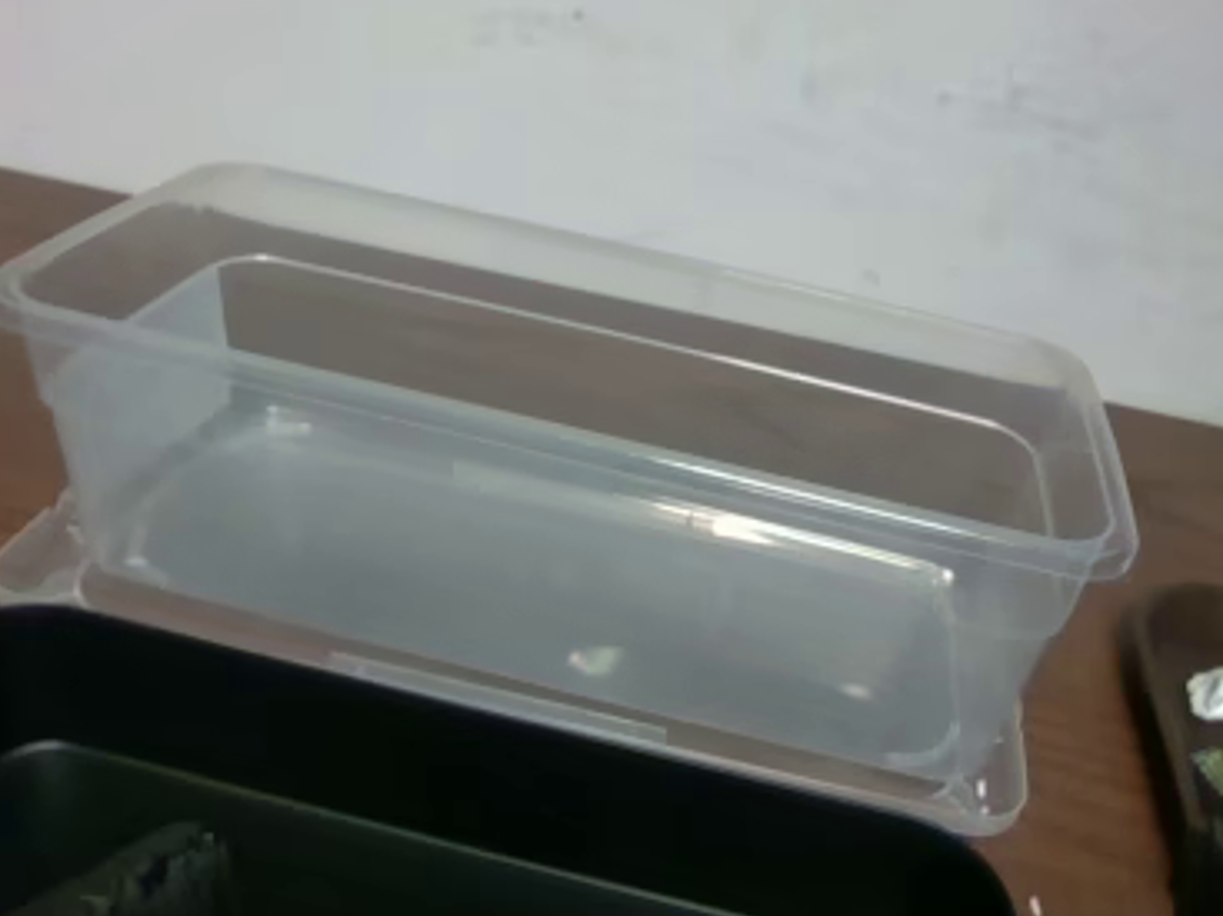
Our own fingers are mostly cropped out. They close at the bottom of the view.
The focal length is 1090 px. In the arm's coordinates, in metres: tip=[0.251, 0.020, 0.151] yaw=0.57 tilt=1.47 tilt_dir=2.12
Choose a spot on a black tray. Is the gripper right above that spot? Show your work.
Black tray: pixel (464, 897)
Spot straight below the gripper: below the picture
Offset right in the picture ≈ -0.028 m
Offset up in the picture ≈ 0.116 m
Picture right, in the arm's axes = (cos(yaw), sin(yaw)) = (cos(0.57), sin(0.57)) = (0.842, 0.540)
Picture up, in the arm's axes = (-sin(yaw), cos(yaw)) = (-0.540, 0.842)
Move = offset right * picture right + offset up * picture up = -0.028 * (0.842, 0.540) + 0.116 * (-0.540, 0.842) = (-0.086, 0.083) m
Target = tip + move = (0.251, 0.020) + (-0.086, 0.083) = (0.165, 0.103) m
Distance to move = sqrt((-0.086)^2 + 0.083^2) = 0.120 m
Lined up (within 0.02 m)? 0.120 >= 0.02, so no
